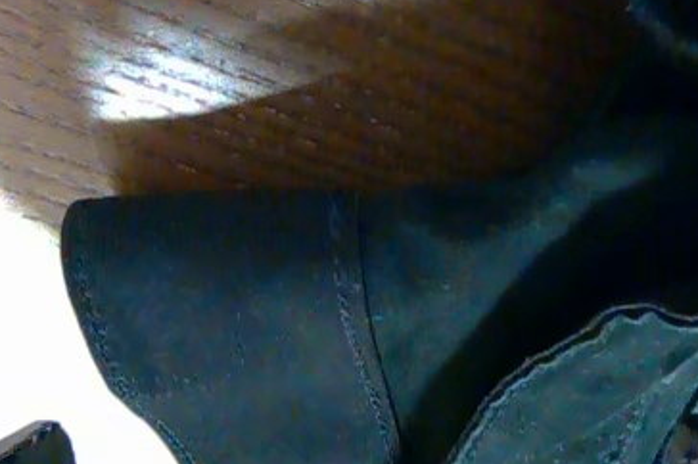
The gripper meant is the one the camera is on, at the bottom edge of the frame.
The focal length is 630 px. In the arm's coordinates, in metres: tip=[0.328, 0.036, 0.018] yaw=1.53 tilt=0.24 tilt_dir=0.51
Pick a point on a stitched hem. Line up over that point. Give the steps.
Stitched hem: pixel (351, 296)
Where the gripper would land: (343, 391)
Error right in the picture ≈ 0.001 m
Error up in the picture ≈ 0.017 m
Picture right, in the arm's axes = (cos(yaw), sin(yaw)) = (cos(1.53), sin(1.53)) = (0.041, 0.999)
Picture up, in the arm's axes = (-sin(yaw), cos(yaw)) = (-0.999, 0.041)
Move = error right × picture right + error up × picture up = 0.001 × (0.041, 0.999) + 0.017 × (-0.999, 0.041) = (-0.017, 0.002) m
Goal = tip + move = (0.328, 0.036) + (-0.017, 0.002) = (0.311, 0.038) m
Length of the move = √((-0.017)² + 0.002²) = 0.017 m
Lined up already (within 0.02 m)? 0.017 < 0.02, so yes
